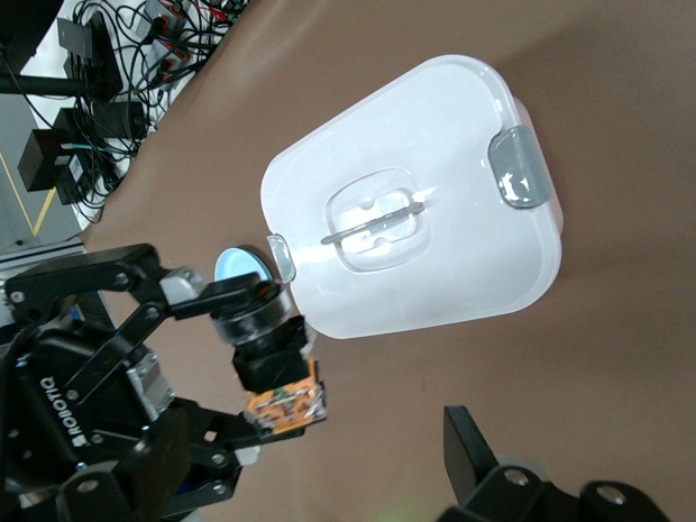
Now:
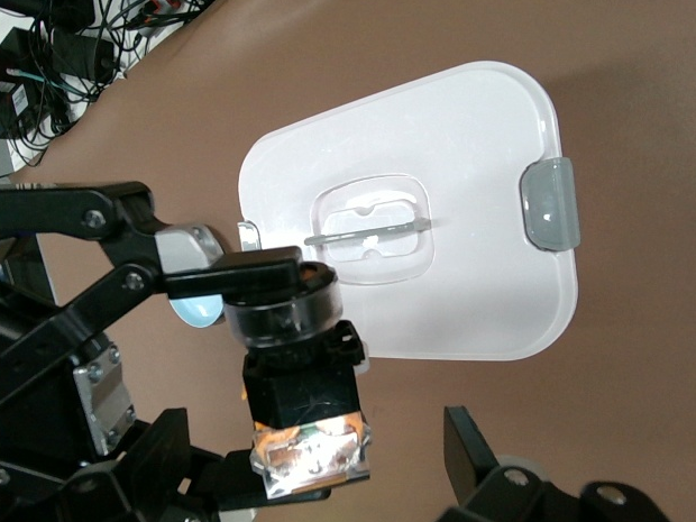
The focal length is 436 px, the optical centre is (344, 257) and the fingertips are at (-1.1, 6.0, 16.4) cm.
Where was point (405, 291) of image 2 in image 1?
[413, 268]
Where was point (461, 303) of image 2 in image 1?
[461, 270]
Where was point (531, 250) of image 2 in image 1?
[510, 212]
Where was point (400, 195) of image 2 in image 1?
[394, 186]
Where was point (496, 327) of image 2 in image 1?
[494, 285]
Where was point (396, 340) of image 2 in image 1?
[413, 313]
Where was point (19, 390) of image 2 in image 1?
[97, 386]
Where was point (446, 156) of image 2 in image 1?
[424, 145]
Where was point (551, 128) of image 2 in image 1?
[506, 102]
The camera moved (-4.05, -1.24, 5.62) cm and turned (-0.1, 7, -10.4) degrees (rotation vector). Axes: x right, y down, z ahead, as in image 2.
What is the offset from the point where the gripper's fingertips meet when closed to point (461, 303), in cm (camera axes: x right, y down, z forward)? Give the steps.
Match in image 1: (461, 270)
Lens distortion: small
With the camera's turn undone = (461, 270) rotated by (0.1, -7, 10.4) degrees = (402, 285)
Disparity in x = 402 - 461 = -59 px
Pixels from centre = 402 - 344 = 58 px
Depth = (focal length * move right - pixels from centre * move ahead) / disparity = (436 * (-4.05) - 58 * 5.62) / (-59) = (-1765.8 - 325.96) / (-59) = -2091.76 / (-59) = 35.5 cm
Right of the camera = (x - centre x) * depth / focal length = (461 - 344) * 35.5 / 436 = 9.5 cm
Down from the camera = (y - centre y) * depth / focal length = (303 - 257) * 35.5 / 436 = 3.7 cm
Offset = (right, down, depth) - fingertips = (9.5, 3.7, 35.5) - (-1.1, 6.0, 16.4) = (10.6, -2.3, 19.1) cm
Would the fingertips close on that exact spot? no
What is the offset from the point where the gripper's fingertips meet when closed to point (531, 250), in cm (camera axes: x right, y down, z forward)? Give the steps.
Match in image 1: (510, 212)
Lens distortion: small
With the camera's turn undone = (510, 212) rotated by (0.1, -7, 10.4) degrees = (457, 238)
Disparity in x = 457 - 531 = -74 px
Pixels from centre = 457 - 344 = 113 px
Depth = (focal length * move right - pixels from centre * move ahead) / disparity = (436 * (-4.05) - 113 * 5.62) / (-74) = (-1765.8 - 635.06) / (-74) = -2400.86 / (-74) = 32.4 cm
Right of the camera = (x - centre x) * depth / focal length = (531 - 344) * 32.4 / 436 = 13.9 cm
Down from the camera = (y - centre y) * depth / focal length = (250 - 257) * 32.4 / 436 = -0.5 cm
Offset = (right, down, depth) - fingertips = (13.9, -0.5, 32.4) - (-1.1, 6.0, 16.4) = (15.0, -6.5, 16.0) cm
Would the fingertips close on that exact spot? no
